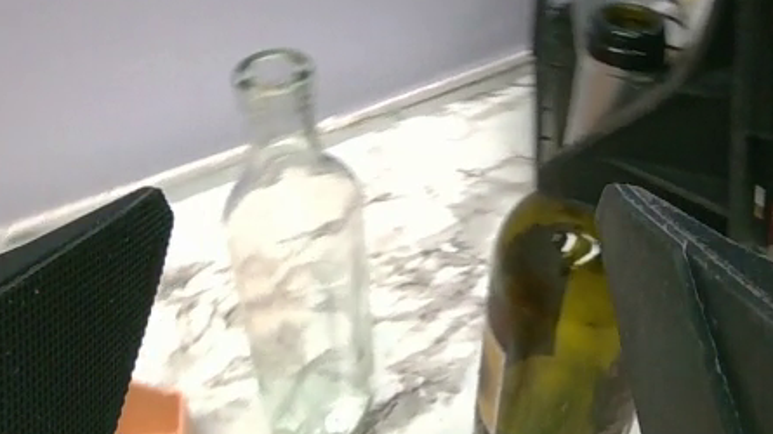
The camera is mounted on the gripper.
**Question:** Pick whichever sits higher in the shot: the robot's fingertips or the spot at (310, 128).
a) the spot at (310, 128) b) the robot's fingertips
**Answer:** a

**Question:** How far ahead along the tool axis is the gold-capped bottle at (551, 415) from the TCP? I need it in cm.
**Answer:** 2.4 cm.

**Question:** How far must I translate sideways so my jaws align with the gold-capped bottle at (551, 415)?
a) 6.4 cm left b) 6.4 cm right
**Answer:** b

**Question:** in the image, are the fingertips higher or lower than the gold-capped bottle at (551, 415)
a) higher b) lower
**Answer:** a

